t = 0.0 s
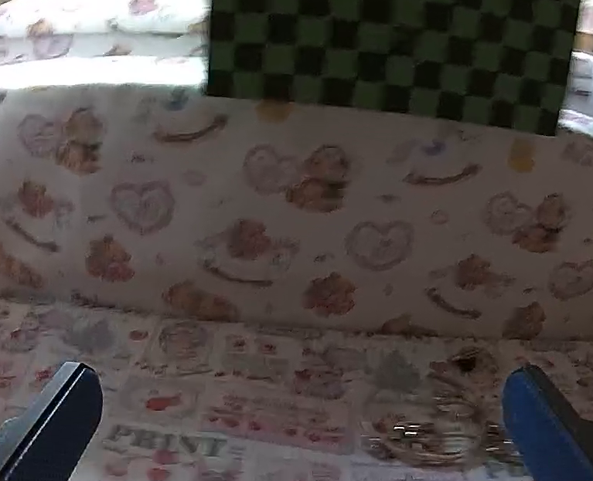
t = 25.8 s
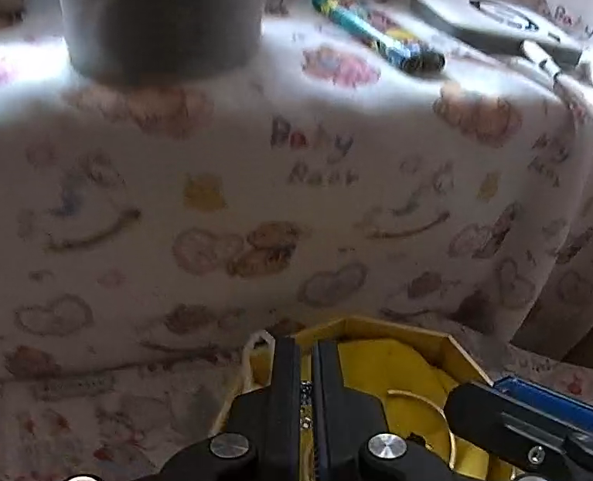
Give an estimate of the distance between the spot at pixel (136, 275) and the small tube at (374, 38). Approximately 14.0 centimetres
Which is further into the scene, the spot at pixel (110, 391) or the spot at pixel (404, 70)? The spot at pixel (110, 391)
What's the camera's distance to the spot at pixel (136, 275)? Approximately 18.3 centimetres
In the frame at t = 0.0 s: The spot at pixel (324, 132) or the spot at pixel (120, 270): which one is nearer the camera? The spot at pixel (324, 132)
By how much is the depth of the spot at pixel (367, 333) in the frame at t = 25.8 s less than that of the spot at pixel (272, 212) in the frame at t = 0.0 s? 3.4 centimetres
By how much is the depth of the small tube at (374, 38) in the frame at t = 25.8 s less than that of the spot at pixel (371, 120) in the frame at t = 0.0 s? 4.0 centimetres
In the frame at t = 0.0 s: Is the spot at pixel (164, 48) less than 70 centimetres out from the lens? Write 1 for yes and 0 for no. 1
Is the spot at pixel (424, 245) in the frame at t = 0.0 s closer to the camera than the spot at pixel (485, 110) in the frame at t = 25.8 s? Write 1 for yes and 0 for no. 0
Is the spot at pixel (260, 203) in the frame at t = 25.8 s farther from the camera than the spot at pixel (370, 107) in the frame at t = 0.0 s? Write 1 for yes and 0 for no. 0
